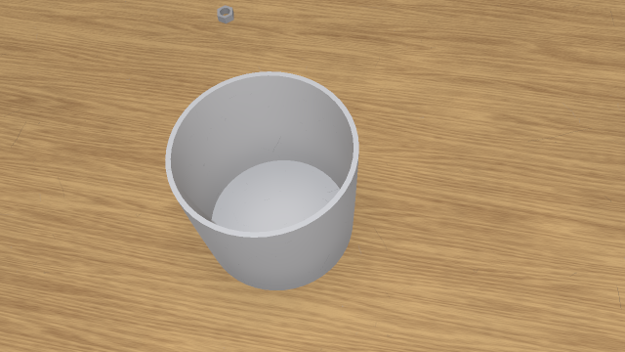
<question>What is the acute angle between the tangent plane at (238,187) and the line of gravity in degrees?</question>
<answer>90</answer>
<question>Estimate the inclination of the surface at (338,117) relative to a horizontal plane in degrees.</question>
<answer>88</answer>
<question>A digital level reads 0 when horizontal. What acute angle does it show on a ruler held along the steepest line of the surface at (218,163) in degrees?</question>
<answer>87</answer>
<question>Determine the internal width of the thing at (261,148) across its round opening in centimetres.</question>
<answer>10</answer>
